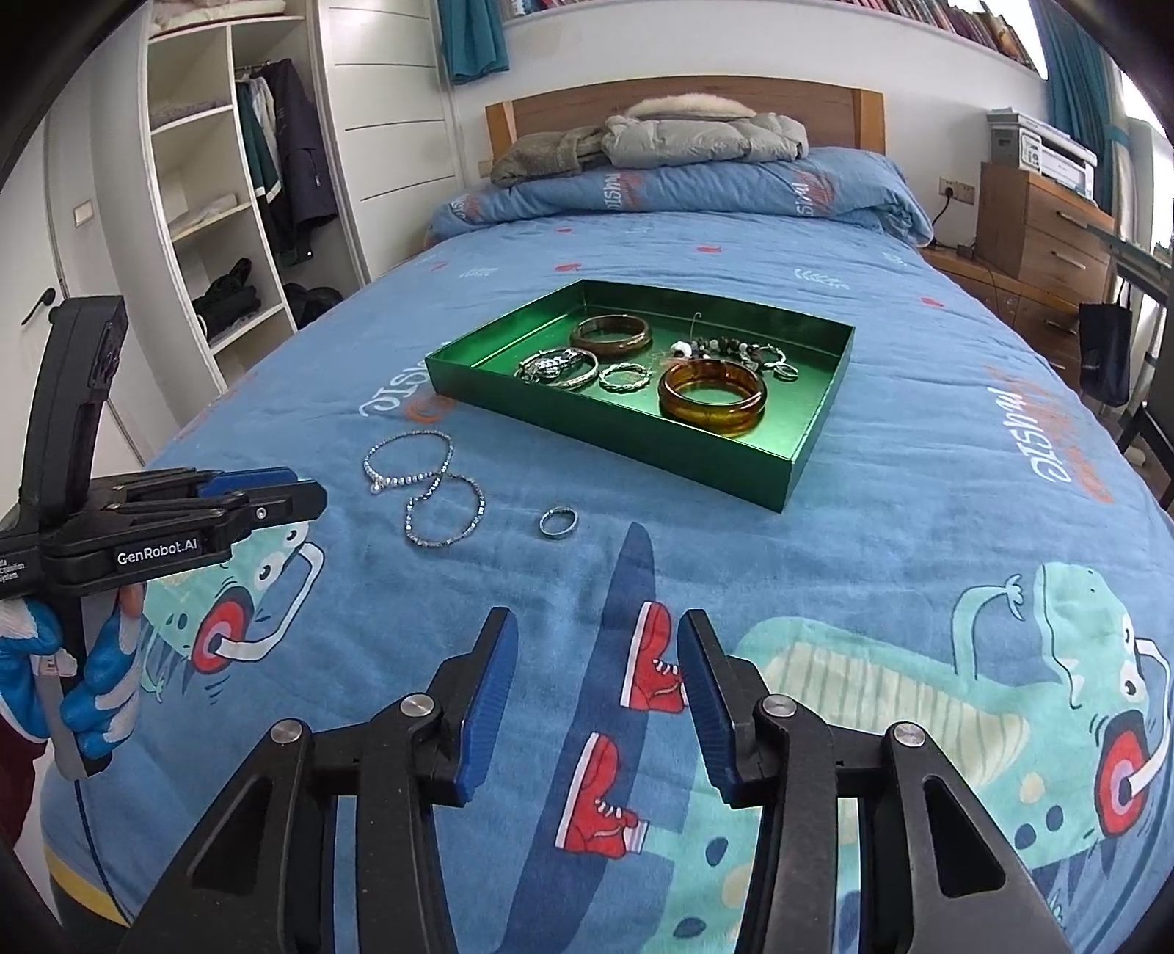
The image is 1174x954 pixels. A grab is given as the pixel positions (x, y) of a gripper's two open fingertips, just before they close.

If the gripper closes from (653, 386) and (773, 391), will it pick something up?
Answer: Yes

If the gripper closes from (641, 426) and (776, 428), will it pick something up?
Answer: No

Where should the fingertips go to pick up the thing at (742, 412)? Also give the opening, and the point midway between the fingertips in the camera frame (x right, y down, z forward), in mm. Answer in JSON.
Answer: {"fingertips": [[649, 390], [776, 394]], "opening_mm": 90, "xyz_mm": [80, -76, 302]}

